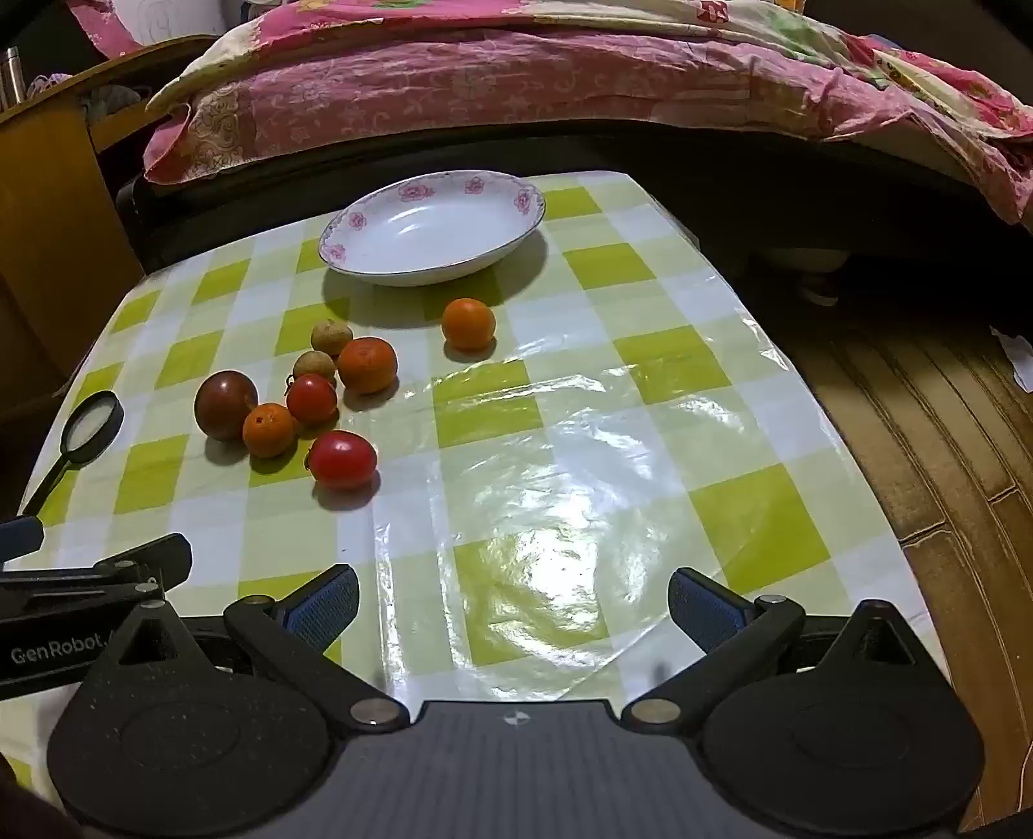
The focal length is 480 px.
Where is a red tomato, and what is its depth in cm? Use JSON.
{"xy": [342, 461], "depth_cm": 21.8}
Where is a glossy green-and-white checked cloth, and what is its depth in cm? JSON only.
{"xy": [633, 432], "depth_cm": 24.2}
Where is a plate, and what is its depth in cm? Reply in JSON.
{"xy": [443, 225], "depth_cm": 37.9}
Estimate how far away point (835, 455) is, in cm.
21.7
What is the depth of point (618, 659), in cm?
17.4
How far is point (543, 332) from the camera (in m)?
0.295
